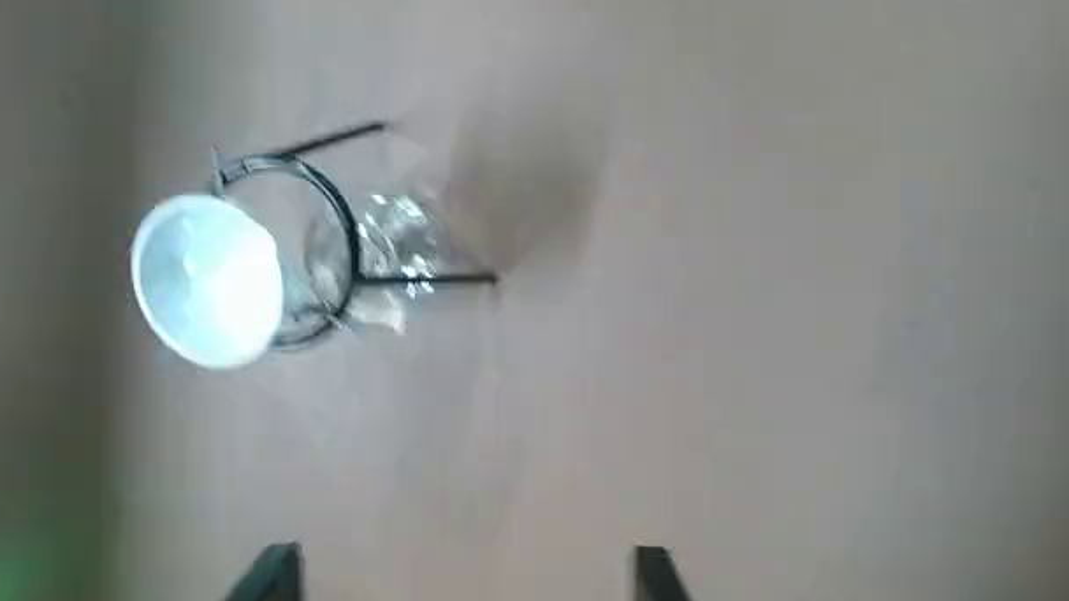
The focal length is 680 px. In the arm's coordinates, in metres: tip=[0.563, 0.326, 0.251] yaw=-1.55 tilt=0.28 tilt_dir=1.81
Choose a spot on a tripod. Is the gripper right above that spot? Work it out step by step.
Tripod: pixel (338, 234)
Where the gripper would land: (610, 347)
Error right in the picture ≈ -0.168 m
Error up in the picture ≈ 0.064 m
Picture right, in the arm's axes = (cos(yaw), sin(yaw)) = (cos(-1.55), sin(-1.55)) = (0.021, -1.000)
Picture up, in the arm's axes = (-sin(yaw), cos(yaw)) = (1.000, 0.021)
Move = error right × picture right + error up × picture up = -0.168 × (0.021, -1.000) + 0.064 × (1.000, 0.021) = (0.060, 0.169) m
Goal = tip + move = (0.563, 0.326) + (0.060, 0.169) = (0.623, 0.495) m
Distance to move = √(0.060² + 0.169²) = 0.179 m
Lined up (within 0.02 m)? 0.179 ≥ 0.02, so no
